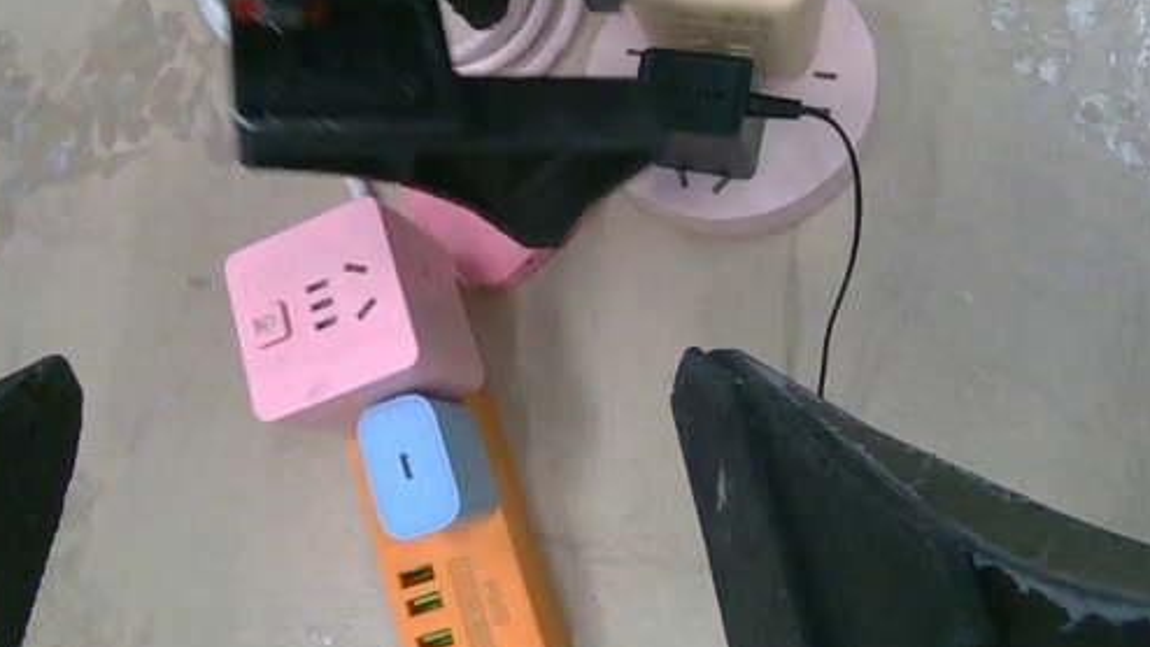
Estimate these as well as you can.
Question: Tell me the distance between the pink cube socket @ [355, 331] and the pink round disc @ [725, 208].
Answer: Taking depth into account, the pink cube socket @ [355, 331] and the pink round disc @ [725, 208] are 13.3 cm apart.

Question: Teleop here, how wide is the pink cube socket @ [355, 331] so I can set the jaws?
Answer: The pink cube socket @ [355, 331] measures 7.5 cm across.

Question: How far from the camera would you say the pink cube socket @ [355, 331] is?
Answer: In camera coordinates, the pink cube socket @ [355, 331] has a depth of 30.9 cm.

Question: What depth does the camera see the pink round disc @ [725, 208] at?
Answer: From the viewpoint of this photo, the pink round disc @ [725, 208] is 34.2 cm away.

